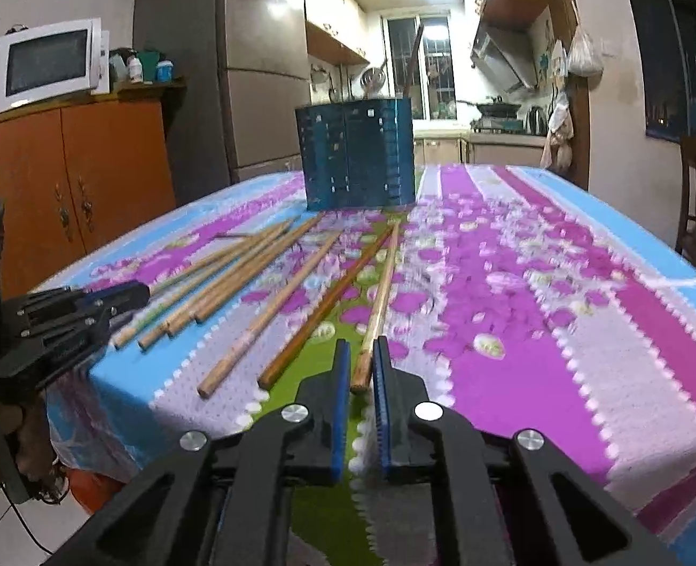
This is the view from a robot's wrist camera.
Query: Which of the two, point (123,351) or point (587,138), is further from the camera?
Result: point (587,138)
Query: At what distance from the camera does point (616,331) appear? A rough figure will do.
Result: ~139 mm
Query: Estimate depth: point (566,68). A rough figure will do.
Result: ~1022 mm
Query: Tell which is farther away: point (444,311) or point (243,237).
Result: point (243,237)
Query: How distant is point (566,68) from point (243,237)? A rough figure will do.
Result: ~1613 mm
